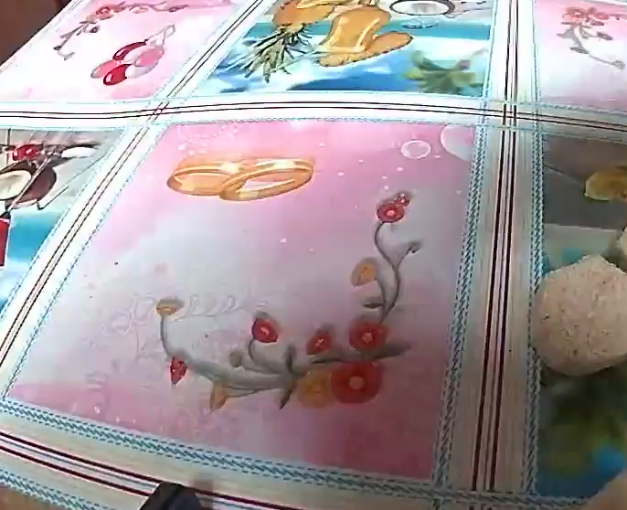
the surface at column 247, row 387 z-depth (mm) = 135
distance from the surface at column 247, row 387 to the surface at column 233, row 153 (mm) = 97
camera range to the surface at column 203, row 120 (mm) = 222
more distant: the surface at column 309, row 256 or the surface at column 233, row 153 = surface at column 233, row 153
the surface at column 169, row 458 depth value (mm) = 125
